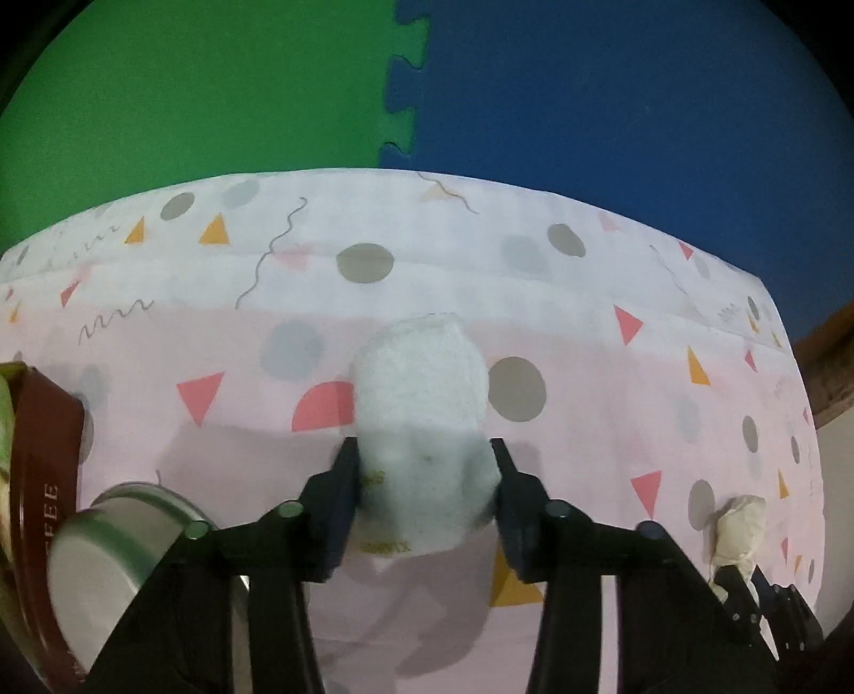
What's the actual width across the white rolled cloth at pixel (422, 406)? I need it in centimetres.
Approximately 4.3 cm
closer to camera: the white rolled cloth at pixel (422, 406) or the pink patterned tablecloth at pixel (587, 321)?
The white rolled cloth
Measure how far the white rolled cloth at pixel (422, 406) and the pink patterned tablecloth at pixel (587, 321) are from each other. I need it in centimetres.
Approximately 12.8 cm
